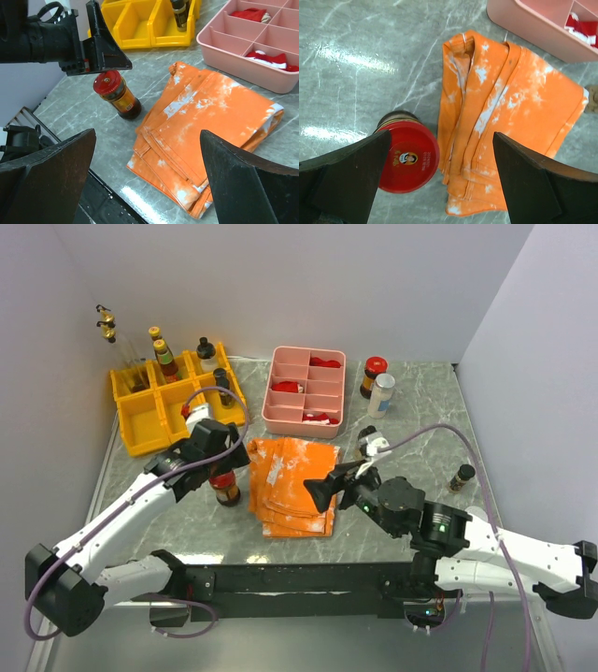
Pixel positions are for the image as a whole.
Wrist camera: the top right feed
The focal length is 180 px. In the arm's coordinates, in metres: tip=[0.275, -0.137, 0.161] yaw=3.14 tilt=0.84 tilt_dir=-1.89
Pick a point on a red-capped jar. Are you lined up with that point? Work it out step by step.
Red-capped jar: at (407, 161)
Going straight down, the gripper lands at: (413, 115)
Gap right in the image ≈ -0.025 m
Gap up in the image ≈ -0.025 m
Image right, in the arm's axes = (cos(yaw), sin(yaw)) = (cos(3.14), sin(3.14)) = (-1.000, 0.002)
Image up, in the arm's axes = (-sin(yaw), cos(yaw)) = (-0.002, -1.000)
Move = gap right * image right + gap up * image up = -0.025 * (-1.000, 0.002) + (-0.025) * (-0.002, -1.000) = (0.025, 0.025) m
Goal = tip + move = (0.275, -0.137) + (0.025, 0.025) = (0.300, -0.112) m
Distance to move = sqrt(0.025^2 + 0.025^2) = 0.035 m
Lined up (within 0.02 m)? 0.035 >= 0.02, so no
